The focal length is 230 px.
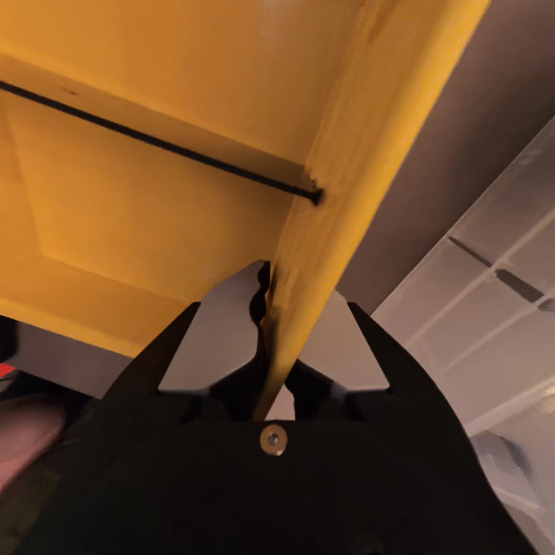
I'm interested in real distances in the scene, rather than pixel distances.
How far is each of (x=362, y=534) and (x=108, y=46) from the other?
210mm

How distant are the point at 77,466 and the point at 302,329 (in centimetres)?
5.8

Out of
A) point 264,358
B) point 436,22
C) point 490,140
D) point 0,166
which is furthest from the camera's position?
point 0,166

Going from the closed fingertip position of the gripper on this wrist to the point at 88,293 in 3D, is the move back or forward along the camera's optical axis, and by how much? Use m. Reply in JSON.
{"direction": "forward", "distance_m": 0.039}

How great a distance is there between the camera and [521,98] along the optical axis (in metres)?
0.109

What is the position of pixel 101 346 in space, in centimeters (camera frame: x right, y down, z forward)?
(-12.7, 4.9, 16.8)

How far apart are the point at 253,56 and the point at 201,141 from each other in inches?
1.89

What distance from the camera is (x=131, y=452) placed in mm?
49

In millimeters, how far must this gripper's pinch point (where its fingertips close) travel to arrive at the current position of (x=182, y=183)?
80

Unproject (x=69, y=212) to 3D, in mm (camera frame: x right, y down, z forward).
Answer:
(-152, -48, 170)

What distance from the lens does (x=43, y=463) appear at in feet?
1.085

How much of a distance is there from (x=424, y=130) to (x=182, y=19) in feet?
0.429

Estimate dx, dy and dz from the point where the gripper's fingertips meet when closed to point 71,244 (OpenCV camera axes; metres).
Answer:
(-0.161, -0.020, 0.039)

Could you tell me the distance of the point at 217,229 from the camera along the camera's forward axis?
16.2cm

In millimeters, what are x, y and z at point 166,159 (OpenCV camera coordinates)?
(-68, -73, 143)

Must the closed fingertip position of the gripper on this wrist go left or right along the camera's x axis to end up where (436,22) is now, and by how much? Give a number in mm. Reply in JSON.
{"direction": "right", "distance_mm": 26}

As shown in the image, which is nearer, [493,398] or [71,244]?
[493,398]

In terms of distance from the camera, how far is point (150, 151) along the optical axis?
0.468 ft

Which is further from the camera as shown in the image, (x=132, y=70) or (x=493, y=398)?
(x=132, y=70)

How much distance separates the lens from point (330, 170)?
73mm

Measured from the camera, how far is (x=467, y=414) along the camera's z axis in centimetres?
10.7

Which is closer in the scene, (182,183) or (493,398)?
(493,398)

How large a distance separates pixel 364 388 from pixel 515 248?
0.323 feet

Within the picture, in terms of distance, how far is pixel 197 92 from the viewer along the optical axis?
0.126 m

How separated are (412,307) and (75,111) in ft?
0.760

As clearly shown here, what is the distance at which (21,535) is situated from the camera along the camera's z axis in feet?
0.826

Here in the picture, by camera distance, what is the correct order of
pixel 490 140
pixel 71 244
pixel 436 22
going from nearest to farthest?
1. pixel 436 22
2. pixel 490 140
3. pixel 71 244
